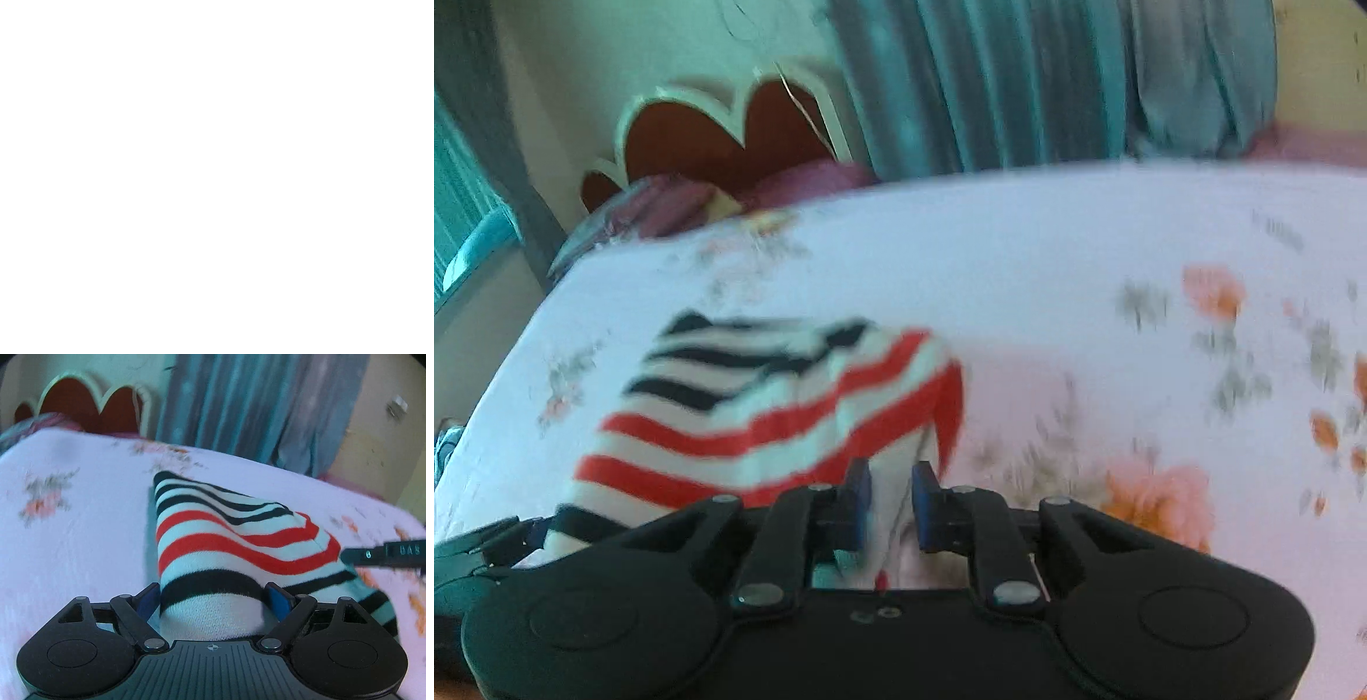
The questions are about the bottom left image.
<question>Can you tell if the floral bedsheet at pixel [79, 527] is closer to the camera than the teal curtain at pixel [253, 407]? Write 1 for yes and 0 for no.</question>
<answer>1</answer>
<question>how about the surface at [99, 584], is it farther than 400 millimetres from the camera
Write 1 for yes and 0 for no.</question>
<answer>0</answer>
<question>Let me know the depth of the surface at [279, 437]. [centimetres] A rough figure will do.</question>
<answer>139 centimetres</answer>
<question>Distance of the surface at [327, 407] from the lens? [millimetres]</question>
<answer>1155 millimetres</answer>
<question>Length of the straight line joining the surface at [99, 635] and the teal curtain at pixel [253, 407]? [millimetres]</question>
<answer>1610 millimetres</answer>
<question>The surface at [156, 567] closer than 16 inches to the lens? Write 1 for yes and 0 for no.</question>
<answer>1</answer>
